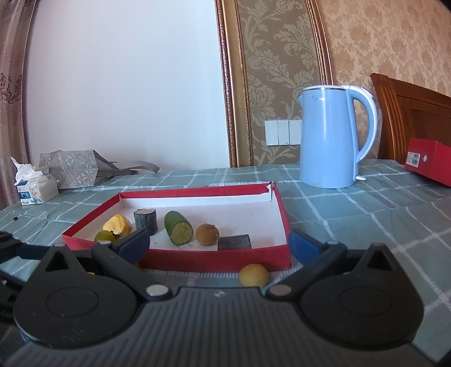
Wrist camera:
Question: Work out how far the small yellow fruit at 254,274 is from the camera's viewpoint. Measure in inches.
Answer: The small yellow fruit at 254,274 sits about 7.3 in away.

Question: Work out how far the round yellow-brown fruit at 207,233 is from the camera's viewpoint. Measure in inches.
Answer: The round yellow-brown fruit at 207,233 sits about 10.5 in away.

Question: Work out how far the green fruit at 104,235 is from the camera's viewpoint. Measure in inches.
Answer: The green fruit at 104,235 sits about 9.8 in away.

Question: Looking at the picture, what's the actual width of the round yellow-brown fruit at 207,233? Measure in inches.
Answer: Probably around 1.2 in.

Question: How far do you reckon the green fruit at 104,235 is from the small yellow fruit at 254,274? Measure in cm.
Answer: Somewhere around 20.2 cm.

